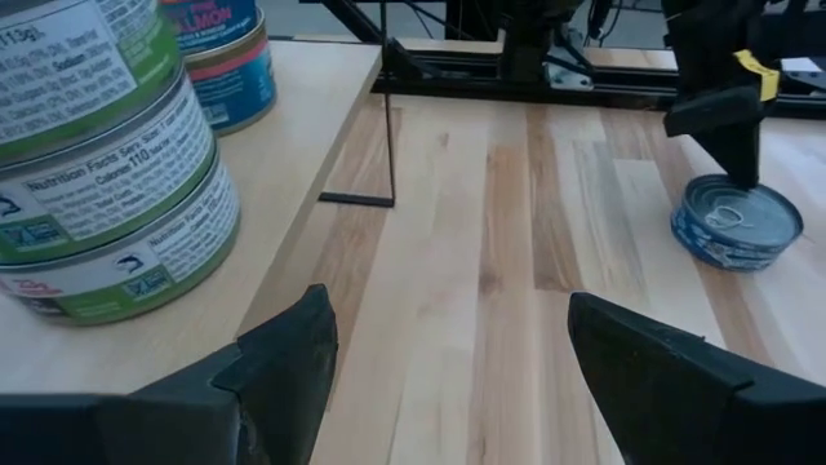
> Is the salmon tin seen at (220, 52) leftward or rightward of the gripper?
left
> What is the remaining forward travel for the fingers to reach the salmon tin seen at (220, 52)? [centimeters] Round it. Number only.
12
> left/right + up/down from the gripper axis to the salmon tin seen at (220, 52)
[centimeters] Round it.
left by 10, then up by 7
